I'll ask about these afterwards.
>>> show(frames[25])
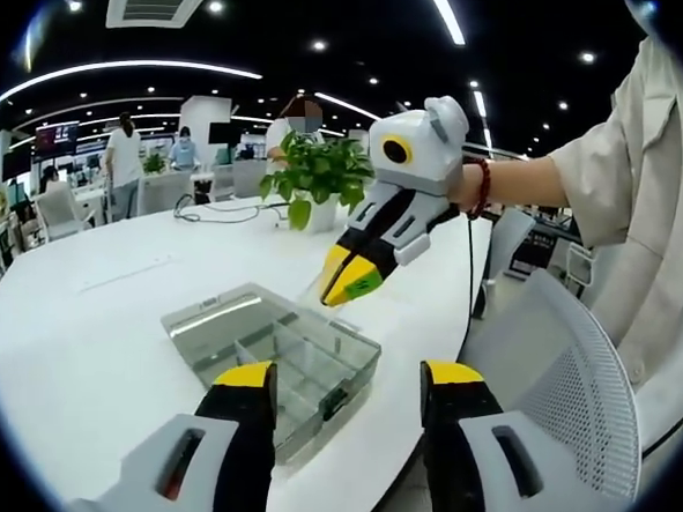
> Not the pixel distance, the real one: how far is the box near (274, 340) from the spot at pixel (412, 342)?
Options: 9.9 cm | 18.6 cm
18.6 cm
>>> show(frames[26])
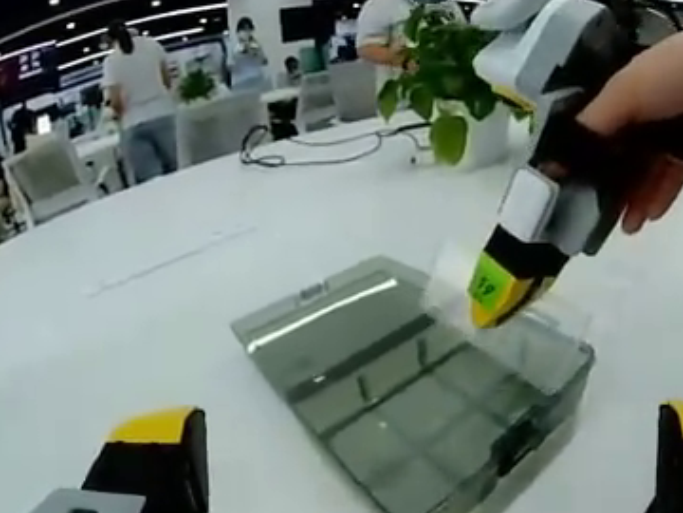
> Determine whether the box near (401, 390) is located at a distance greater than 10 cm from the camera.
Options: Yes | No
Yes
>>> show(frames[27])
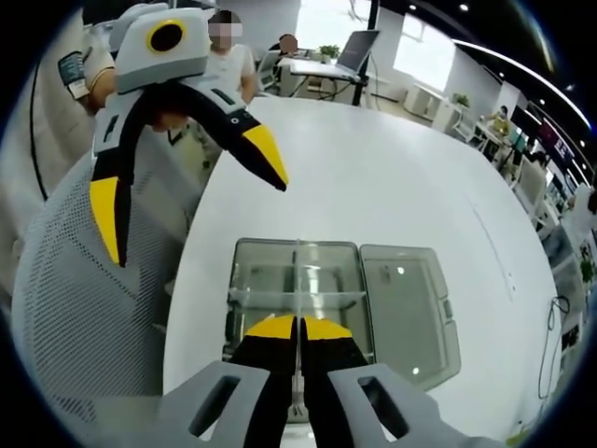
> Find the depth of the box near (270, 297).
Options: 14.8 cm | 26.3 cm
14.8 cm
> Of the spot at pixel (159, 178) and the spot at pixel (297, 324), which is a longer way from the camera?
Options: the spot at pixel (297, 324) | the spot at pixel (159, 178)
the spot at pixel (159, 178)
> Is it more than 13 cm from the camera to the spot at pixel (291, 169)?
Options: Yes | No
Yes
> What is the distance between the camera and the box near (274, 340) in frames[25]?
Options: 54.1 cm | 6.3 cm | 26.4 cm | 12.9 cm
26.4 cm
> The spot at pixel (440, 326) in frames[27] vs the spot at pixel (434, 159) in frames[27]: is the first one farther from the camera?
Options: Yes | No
No
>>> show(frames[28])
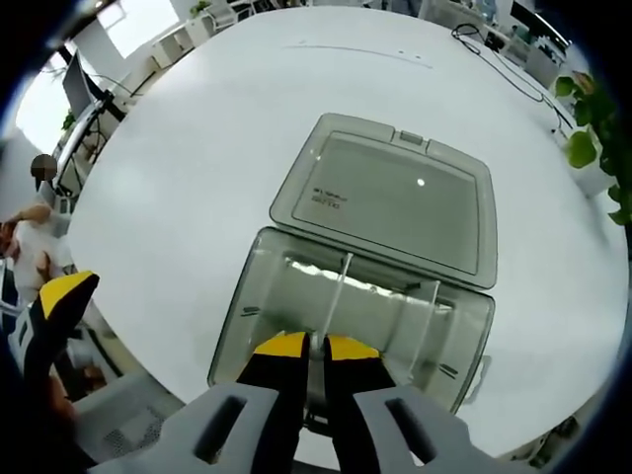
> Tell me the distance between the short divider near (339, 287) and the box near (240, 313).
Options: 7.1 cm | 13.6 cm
7.1 cm
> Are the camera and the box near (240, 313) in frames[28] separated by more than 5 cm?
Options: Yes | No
Yes
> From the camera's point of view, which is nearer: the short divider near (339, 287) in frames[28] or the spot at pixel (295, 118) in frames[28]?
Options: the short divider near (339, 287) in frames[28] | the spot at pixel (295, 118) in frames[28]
the short divider near (339, 287) in frames[28]
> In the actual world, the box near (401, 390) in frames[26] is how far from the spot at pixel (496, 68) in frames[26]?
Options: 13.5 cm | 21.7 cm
21.7 cm
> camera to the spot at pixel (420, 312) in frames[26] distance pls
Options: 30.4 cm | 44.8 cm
30.4 cm
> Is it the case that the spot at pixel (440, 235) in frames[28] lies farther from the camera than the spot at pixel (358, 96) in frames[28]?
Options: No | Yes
No
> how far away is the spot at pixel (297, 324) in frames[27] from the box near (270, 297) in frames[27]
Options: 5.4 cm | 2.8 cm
5.4 cm
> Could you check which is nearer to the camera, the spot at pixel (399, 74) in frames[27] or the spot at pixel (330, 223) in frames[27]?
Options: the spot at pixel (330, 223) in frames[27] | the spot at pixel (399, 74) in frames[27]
the spot at pixel (330, 223) in frames[27]
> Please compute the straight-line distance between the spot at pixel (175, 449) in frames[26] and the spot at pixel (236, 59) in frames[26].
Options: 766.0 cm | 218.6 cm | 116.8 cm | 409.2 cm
409.2 cm
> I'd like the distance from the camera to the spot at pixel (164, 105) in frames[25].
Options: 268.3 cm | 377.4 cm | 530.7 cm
377.4 cm
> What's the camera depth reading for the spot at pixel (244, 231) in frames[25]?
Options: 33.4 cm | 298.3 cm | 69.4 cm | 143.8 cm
69.4 cm
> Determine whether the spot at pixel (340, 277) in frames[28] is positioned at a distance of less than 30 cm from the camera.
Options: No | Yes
Yes
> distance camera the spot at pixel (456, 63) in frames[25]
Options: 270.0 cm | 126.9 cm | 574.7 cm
270.0 cm
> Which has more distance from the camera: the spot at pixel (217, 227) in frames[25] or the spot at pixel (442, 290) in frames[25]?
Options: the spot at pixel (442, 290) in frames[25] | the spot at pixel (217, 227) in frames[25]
the spot at pixel (217, 227) in frames[25]
